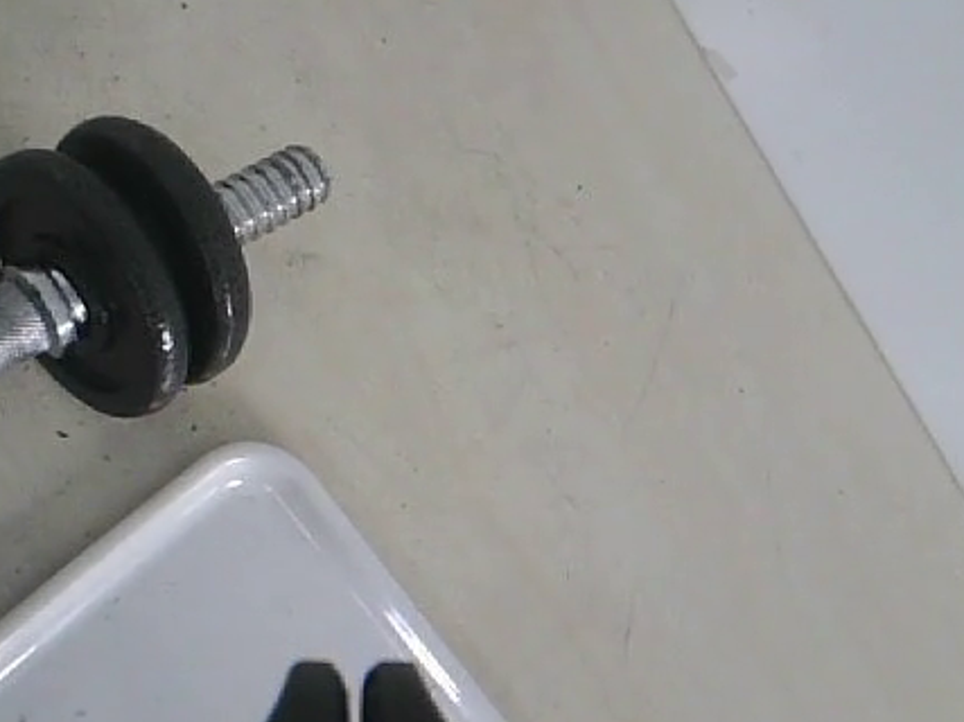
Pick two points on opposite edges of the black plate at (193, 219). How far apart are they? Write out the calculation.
True size: about 7.2 cm
Edge pixels: (111, 117), (238, 351)
Apparent size = sqrt((238 - 111)^2 + (351 - 117)^2) = 266 px
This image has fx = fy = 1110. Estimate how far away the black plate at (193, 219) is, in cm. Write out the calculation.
Depth = focal length * true size / apparent size = 1110 * 7.2 / 266 = 30.0 cm
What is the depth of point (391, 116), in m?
0.474
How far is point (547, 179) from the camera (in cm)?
50.3
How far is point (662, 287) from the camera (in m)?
0.522
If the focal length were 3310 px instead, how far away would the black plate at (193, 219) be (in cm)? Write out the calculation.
Depth = focal length * true size / apparent size = 3310 * 7.2 / 266 = 89.6 cm
